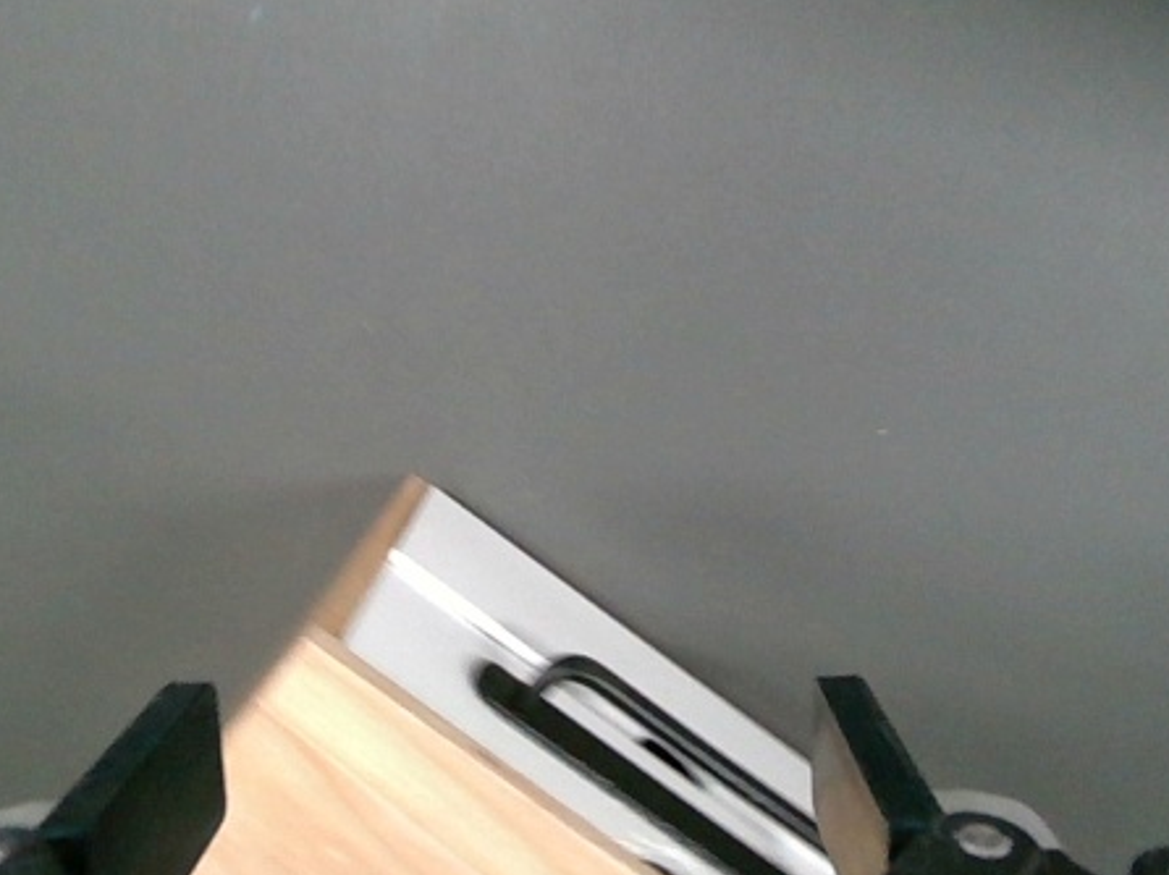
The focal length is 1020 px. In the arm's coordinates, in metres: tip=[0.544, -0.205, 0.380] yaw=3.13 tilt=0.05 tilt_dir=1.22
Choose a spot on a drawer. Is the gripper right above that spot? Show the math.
Drawer: at (604, 706)
Spot straight below the gripper: (579, 378)
Offset right in the picture: about 0.012 m
Offset up in the picture: about -0.121 m
Picture right, in the arm's axes = (cos(yaw), sin(yaw)) = (cos(3.13), sin(3.13)) = (-1.000, 0.012)
Picture up, in the arm's axes = (-sin(yaw), cos(yaw)) = (-0.012, -1.000)
Move = offset right * picture right + offset up * picture up = 0.012 * (-1.000, 0.012) + (-0.121) * (-0.012, -1.000) = (-0.011, 0.121) m
Target = tip + move = (0.544, -0.205) + (-0.011, 0.121) = (0.533, -0.084) m
Length of the move = sqrt((-0.011)^2 + 0.121^2) = 0.121 m
Lined up (within 0.02 m)? 0.121 >= 0.02, so no
